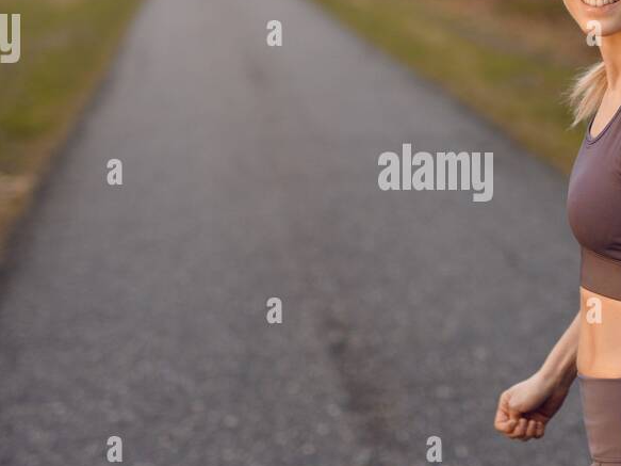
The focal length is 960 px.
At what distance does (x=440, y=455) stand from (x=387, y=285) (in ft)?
7.95

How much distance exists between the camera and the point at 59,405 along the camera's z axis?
5.31 metres

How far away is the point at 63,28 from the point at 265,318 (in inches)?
707

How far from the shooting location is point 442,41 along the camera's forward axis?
63.1 feet

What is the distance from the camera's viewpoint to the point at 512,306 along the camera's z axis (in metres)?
6.31

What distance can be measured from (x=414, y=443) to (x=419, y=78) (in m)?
11.7

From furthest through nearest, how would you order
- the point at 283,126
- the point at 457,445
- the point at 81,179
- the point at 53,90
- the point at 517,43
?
the point at 517,43 → the point at 53,90 → the point at 283,126 → the point at 81,179 → the point at 457,445

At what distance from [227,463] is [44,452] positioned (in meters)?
0.89

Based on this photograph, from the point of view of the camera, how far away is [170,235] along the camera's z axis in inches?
330

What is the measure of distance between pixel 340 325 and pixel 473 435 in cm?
168

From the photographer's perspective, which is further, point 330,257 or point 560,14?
point 560,14

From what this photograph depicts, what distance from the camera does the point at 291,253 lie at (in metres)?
7.73

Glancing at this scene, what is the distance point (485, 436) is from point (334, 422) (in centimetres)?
78

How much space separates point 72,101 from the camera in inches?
574

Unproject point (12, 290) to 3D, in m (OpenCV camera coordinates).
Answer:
(-2.08, 0.40, 7.13)

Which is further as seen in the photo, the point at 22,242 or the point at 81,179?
the point at 81,179

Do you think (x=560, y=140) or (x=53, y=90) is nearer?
(x=560, y=140)

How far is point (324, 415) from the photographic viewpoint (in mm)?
5055

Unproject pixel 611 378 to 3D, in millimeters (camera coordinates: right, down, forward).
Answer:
(617, 298, 1914)

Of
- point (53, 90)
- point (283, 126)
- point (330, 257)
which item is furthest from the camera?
point (53, 90)

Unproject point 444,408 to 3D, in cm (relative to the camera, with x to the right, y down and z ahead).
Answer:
(71, 92, 500)

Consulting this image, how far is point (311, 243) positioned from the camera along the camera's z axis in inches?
312

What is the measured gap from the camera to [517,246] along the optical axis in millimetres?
7500
